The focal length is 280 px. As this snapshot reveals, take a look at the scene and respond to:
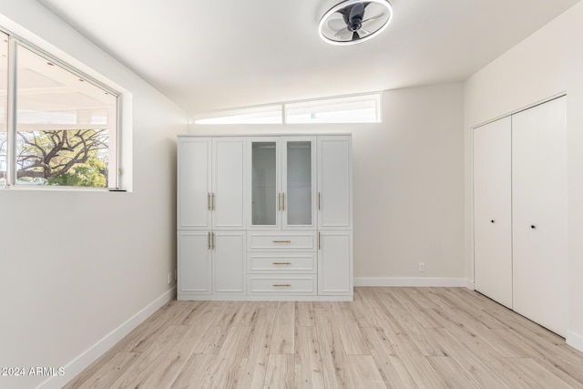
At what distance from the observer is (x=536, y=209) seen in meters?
2.80

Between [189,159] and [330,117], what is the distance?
208cm

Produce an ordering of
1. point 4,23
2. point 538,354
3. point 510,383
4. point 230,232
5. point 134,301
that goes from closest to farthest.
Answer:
1. point 4,23
2. point 510,383
3. point 538,354
4. point 134,301
5. point 230,232

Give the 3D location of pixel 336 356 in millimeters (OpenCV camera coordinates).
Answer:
(357, 1284, 2242)

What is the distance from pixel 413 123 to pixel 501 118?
3.44 ft

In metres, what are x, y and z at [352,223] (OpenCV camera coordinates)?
(0.75, 0.36, 3.52)

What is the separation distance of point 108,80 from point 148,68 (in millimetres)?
424

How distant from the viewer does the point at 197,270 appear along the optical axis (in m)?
3.53

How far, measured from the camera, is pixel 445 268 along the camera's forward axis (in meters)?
4.00

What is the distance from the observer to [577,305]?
2.32 meters

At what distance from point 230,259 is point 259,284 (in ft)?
1.58

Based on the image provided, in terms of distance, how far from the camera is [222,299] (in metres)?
3.52

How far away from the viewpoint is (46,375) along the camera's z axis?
70.4 inches

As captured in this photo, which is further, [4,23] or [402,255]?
[402,255]

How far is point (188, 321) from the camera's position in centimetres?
292

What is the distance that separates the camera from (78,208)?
208 centimetres

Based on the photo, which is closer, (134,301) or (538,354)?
(538,354)

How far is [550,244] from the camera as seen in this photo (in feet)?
8.66

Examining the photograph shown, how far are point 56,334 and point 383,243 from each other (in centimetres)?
361

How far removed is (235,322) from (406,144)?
10.6 feet

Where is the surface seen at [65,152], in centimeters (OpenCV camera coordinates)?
(-170, -31, 212)

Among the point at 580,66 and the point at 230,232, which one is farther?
the point at 230,232

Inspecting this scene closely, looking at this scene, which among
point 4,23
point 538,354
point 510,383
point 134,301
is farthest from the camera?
point 134,301
